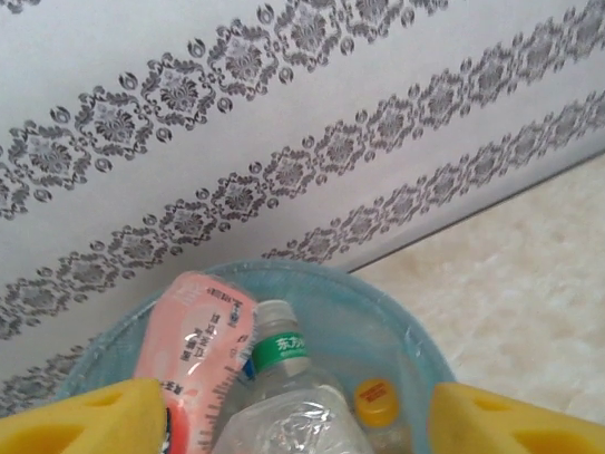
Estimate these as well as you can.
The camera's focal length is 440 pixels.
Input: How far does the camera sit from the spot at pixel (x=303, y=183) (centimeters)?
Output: Maybe 48.5 centimeters.
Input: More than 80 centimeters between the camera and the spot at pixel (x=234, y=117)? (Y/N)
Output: N
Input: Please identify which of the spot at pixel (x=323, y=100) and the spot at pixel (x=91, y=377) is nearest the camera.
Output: The spot at pixel (x=91, y=377) is closest.
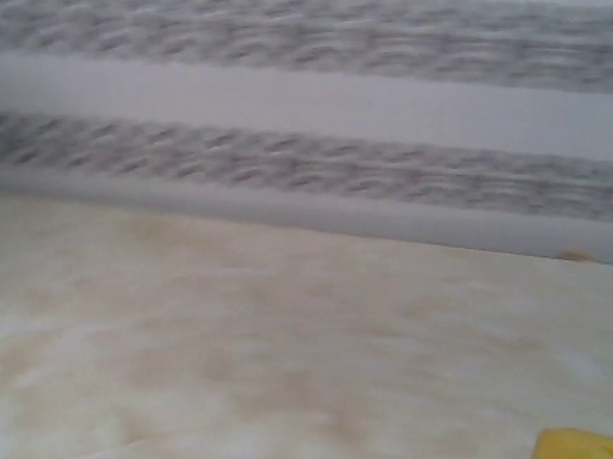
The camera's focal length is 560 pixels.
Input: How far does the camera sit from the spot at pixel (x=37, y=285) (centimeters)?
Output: Maybe 50.9 centimeters.
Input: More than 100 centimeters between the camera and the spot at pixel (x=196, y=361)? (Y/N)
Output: N
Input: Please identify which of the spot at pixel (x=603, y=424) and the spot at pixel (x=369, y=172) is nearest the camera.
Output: The spot at pixel (x=603, y=424) is closest.
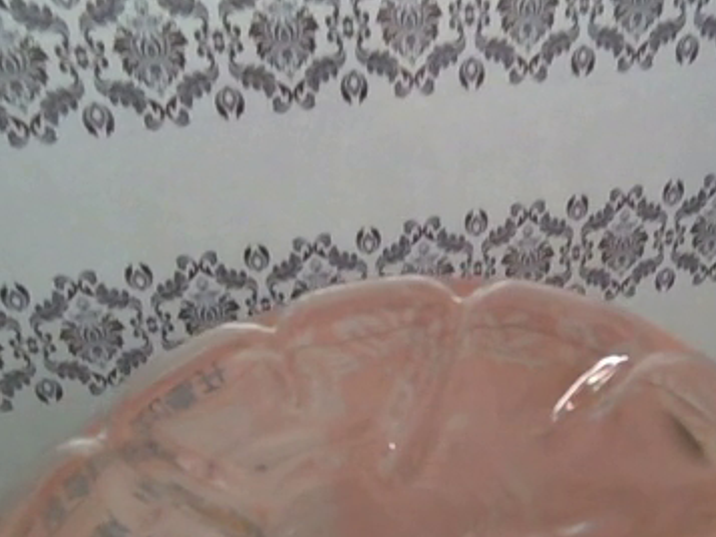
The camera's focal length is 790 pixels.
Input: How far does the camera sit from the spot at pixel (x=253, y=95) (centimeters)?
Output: Maybe 38.9 centimeters.
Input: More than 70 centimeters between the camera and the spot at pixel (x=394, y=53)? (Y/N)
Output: N
